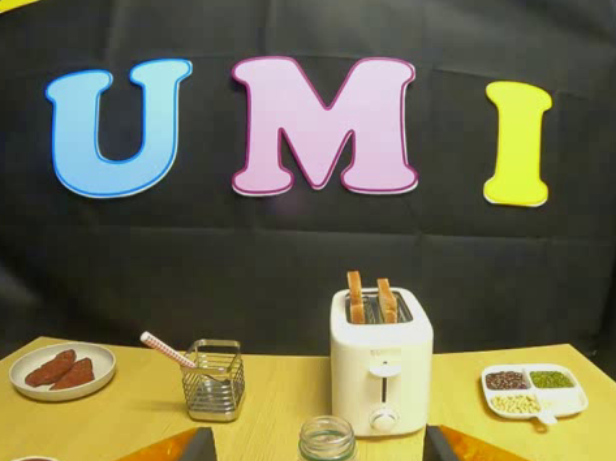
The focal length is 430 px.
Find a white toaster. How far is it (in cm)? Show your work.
Pixel: (378, 352)
Endpoints: (331, 362), (430, 362)
Apparent size = 430 - 331 = 99 px
Physical size ≈ 11.3 cm
Depth = focal length · physical size / apparent size = 430 · 11.3 / 99 = 49.1 cm
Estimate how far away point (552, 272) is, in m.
0.811
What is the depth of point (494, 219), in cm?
78.1
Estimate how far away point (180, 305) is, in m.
0.801
